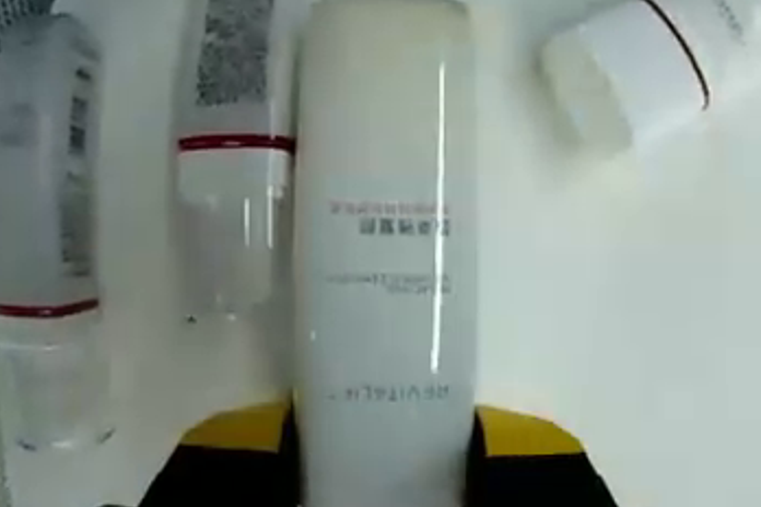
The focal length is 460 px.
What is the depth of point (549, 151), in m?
0.132
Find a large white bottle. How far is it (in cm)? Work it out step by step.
Pixel: (383, 175)
Opposite edges: (296, 321), (475, 321)
Apparent size = 475 - 296 = 179 px
Actual size ~ 3.6 cm
Distance = focal length * actual size / apparent size = 460 * 3.6 / 179 = 9.3 cm
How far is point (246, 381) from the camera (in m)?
0.120
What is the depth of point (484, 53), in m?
0.134
